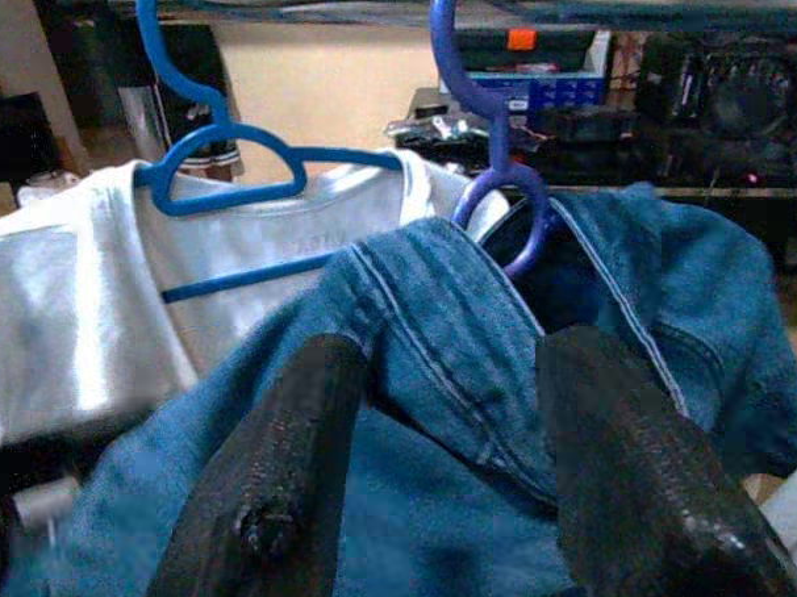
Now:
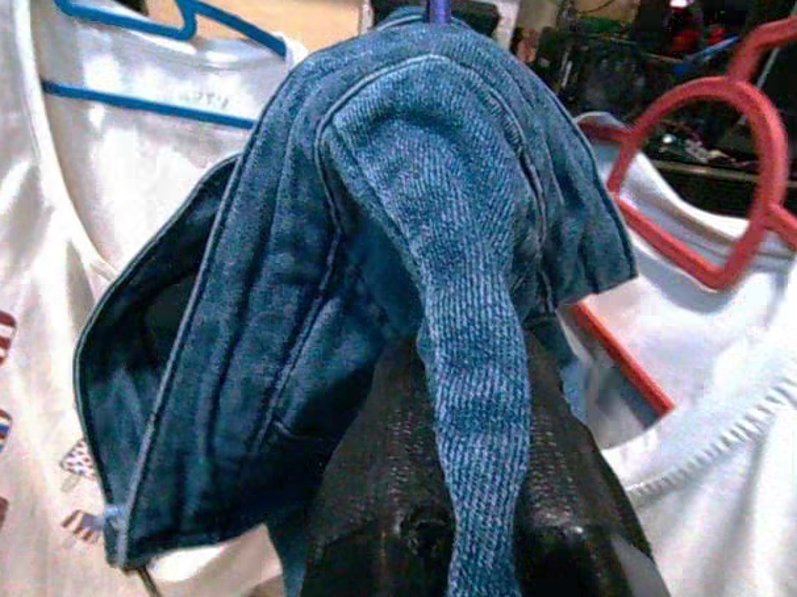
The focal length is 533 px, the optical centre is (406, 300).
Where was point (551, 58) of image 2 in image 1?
[663, 73]
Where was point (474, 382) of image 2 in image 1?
moved
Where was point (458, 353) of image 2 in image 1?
moved
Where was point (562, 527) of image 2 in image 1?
on the gripper
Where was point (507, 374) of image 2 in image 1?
moved
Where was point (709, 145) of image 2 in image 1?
out of view
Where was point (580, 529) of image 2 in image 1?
on the gripper
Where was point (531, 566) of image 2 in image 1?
on the gripper
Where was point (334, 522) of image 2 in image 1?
on the gripper
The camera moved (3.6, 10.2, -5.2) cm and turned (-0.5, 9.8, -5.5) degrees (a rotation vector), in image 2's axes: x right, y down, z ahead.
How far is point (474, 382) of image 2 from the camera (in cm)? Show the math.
Match in image 1: it moved, so can't triangulate
Depth by eye ≈ 6.6 cm
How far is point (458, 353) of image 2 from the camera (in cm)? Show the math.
Match in image 1: it moved, so can't triangulate
Depth by eye ≈ 6.8 cm
